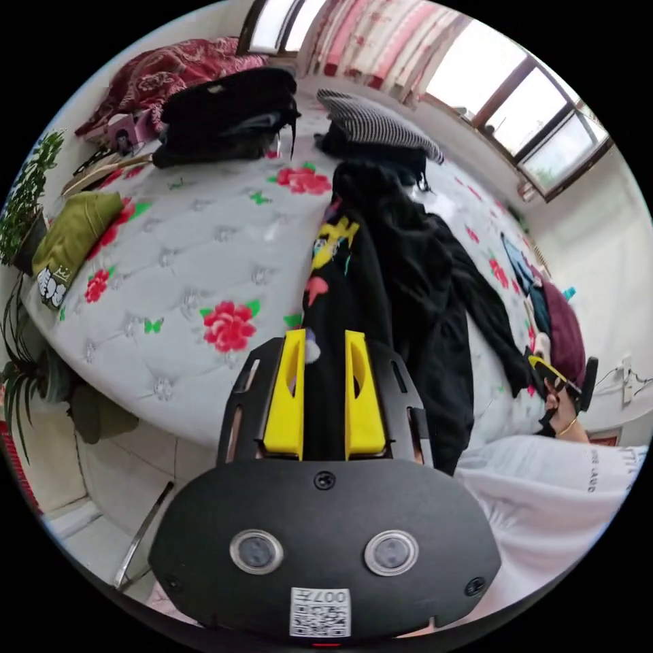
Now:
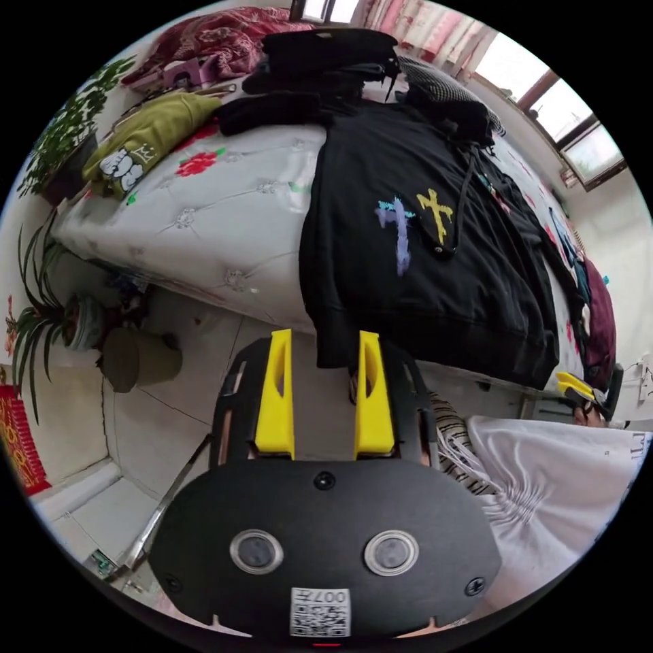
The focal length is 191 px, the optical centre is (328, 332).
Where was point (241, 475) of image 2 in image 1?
on the gripper
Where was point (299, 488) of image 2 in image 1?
on the gripper
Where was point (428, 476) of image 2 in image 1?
on the gripper
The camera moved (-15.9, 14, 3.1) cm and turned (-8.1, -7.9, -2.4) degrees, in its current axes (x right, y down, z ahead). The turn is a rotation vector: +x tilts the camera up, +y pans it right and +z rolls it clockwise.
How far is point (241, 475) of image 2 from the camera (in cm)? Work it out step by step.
Same point in image 1: it moves with the camera, so can't triangulate
Estimated depth ≈ 4.5 cm
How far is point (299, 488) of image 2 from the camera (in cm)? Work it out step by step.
Same point in image 1: it moves with the camera, so can't triangulate
Estimated depth ≈ 4.4 cm
